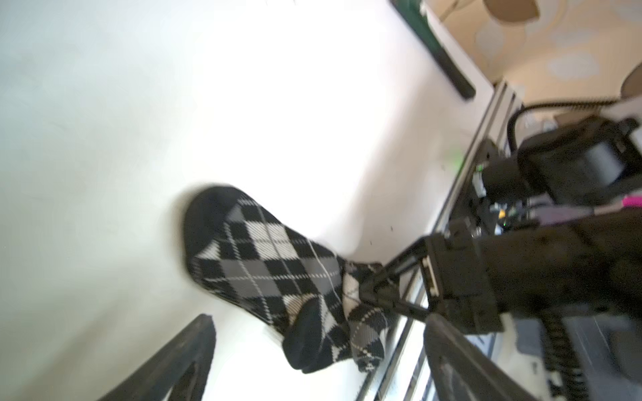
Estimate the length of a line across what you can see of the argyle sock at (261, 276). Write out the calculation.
Physical size ~ 18.4 cm
Edge pixels: (183, 235), (384, 340)
Size in pixels = sqrt((384 - 183)**2 + (340 - 235)**2) = 227 px
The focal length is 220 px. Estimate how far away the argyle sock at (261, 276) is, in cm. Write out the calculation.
Depth = focal length * physical size / size in pixels = 220 * 18.4 / 227 = 17.8 cm
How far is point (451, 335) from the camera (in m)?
0.078
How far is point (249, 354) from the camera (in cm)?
17.9
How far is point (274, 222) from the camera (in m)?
0.209
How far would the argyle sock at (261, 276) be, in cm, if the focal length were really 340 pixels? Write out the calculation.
Depth = focal length * physical size / size in pixels = 340 * 18.4 / 227 = 27.6 cm
